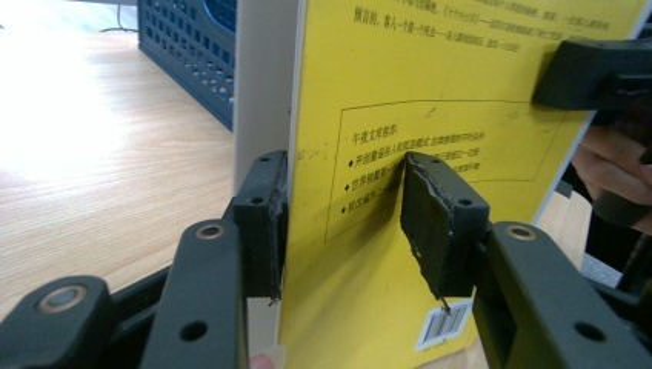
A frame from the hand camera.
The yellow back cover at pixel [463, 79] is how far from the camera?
Estimated at 10.6 centimetres.

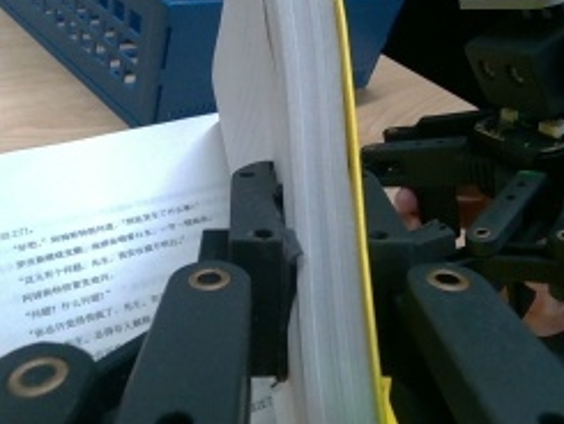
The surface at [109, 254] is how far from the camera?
Estimated at 18.0 centimetres.

